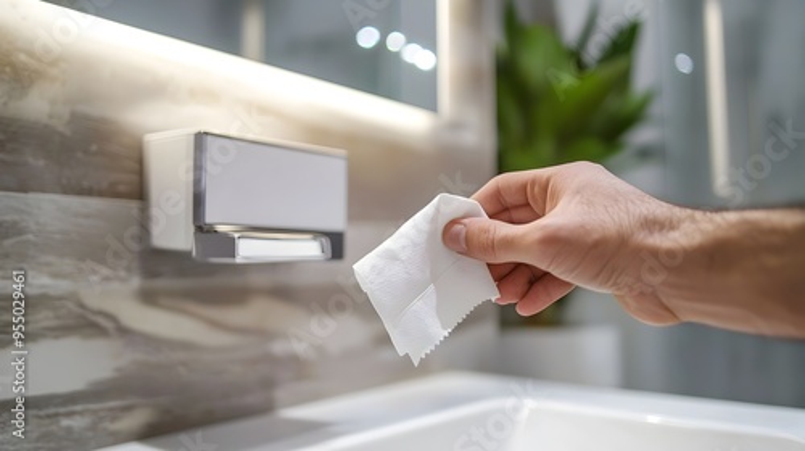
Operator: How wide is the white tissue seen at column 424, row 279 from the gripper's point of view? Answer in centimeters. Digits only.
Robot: 10.0
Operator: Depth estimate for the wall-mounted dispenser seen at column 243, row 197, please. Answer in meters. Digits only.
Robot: 0.752
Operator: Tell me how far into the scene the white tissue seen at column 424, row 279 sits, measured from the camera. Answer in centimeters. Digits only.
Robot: 67.1
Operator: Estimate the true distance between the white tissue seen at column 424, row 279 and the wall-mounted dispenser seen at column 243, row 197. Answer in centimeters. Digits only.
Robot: 17.3
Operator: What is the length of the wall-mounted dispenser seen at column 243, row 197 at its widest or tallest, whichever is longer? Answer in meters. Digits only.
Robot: 0.160
